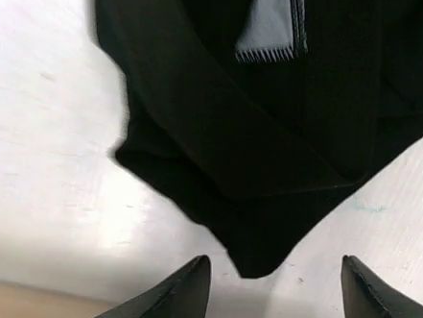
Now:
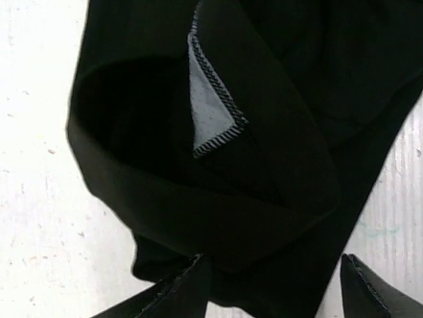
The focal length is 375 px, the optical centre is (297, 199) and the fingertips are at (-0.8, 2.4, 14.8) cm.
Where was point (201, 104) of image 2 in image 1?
[268, 5]
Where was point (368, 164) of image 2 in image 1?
[391, 146]
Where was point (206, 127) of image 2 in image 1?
[264, 34]
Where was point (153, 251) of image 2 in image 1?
[151, 141]
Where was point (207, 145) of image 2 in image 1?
[257, 54]
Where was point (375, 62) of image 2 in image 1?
out of view
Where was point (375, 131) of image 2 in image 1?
[416, 120]
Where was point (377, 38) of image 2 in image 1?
out of view
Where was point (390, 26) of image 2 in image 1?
out of view
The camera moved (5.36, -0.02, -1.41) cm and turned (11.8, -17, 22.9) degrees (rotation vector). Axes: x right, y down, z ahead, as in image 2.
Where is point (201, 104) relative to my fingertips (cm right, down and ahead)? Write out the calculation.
In image 1: (268, 5)
Lens distortion: small
With the camera's turn undone = (268, 5) rotated by (-11.8, 17, -22.9) degrees = (322, 97)
Disparity in x = 322 - 201 = 121 px
Pixels from centre = 322 - 297 = 25 px
Depth = (focal length * move right - pixels from centre * move ahead) / disparity = (375 * 5.36 - 25 * (-1.41)) / 121 = (2010 - (-35.25)) / 121 = 2045.25 / 121 = 16.9 cm
Right of the camera = (x - centre x) * depth / focal length = (201 - 297) * 16.9 / 375 = -4.3 cm
Down from the camera = (y - centre y) * depth / focal length = (104 - 199) * 16.9 / 375 = -4.3 cm
From the fingertips = (right, down, depth) - fingertips = (-4.3, -4.3, 16.9) - (-0.8, 2.4, 14.8) = (-3.5, -6.7, 2.1) cm
Between the fingers? no
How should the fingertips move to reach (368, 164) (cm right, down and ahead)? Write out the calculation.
In image 1: (391, 146)
Lens distortion: small
With the camera's turn undone = (391, 146) rotated by (-11.8, 17, -22.9) degrees = (500, 161)
Disparity in x = 500 - 368 = 132 px
Pixels from centre = 500 - 297 = 203 px
Depth = (focal length * move right - pixels from centre * move ahead) / disparity = (375 * 5.36 - 203 * (-1.41)) / 132 = (2010 - (-286.23)) / 132 = 2296.23 / 132 = 17.4 cm
Right of the camera = (x - centre x) * depth / focal length = (368 - 297) * 17.4 / 375 = 3.3 cm
Down from the camera = (y - centre y) * depth / focal length = (164 - 199) * 17.4 / 375 = -1.6 cm
From the fingertips = (right, down, depth) - fingertips = (3.3, -1.6, 17.4) - (-0.8, 2.4, 14.8) = (4.1, -4.0, 2.6) cm
Between the fingers? no
